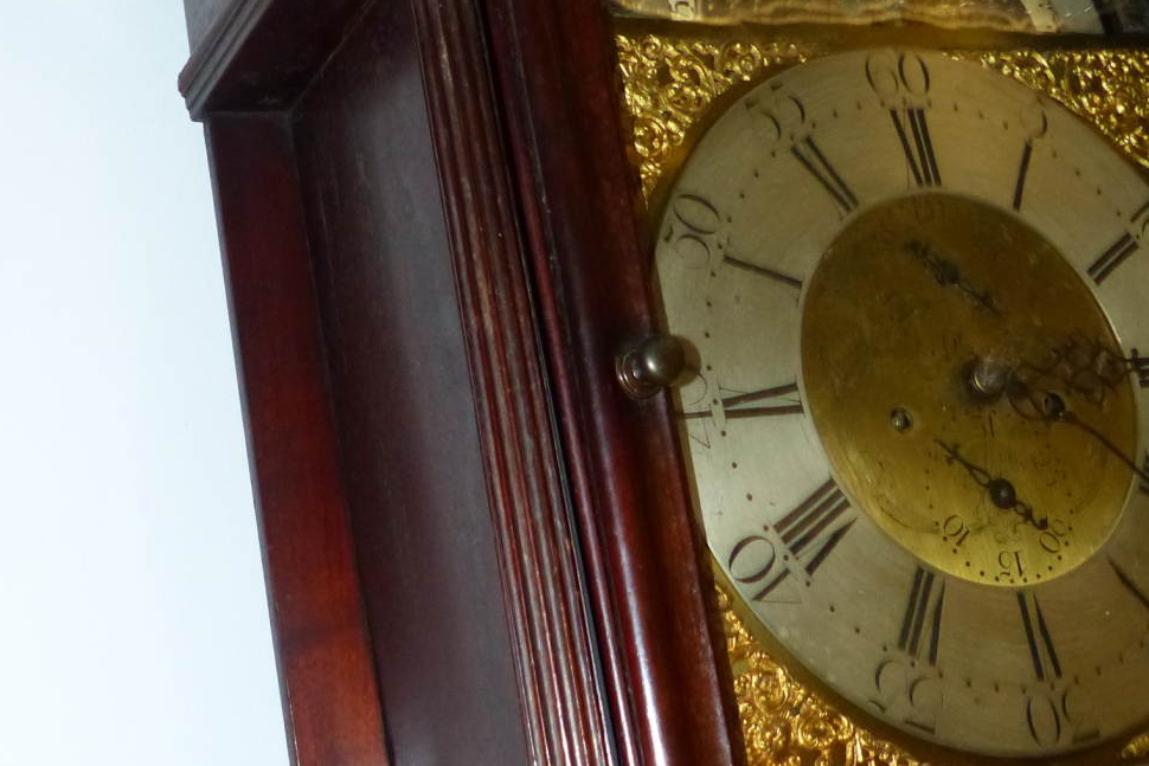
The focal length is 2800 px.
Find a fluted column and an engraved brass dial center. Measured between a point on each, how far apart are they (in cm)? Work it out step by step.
Fluted column: pixel (515, 413), depth ≈ 108.0 cm
Engraved brass dial center: pixel (968, 388), depth ≈ 116.8 cm
Offset in the image plane ≈ 19.2 cm
Depth offset = 116.8 - 108.0 = 8.8 cm
Total distance = √(offset in the image plane² + depth offset²) = √(19.2² + 8.8²) = 21.1 cm
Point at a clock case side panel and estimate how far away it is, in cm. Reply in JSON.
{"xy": [423, 499], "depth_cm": 119.5}
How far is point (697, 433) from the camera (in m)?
1.115
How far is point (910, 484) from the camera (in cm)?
114.1
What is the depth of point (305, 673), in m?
1.276
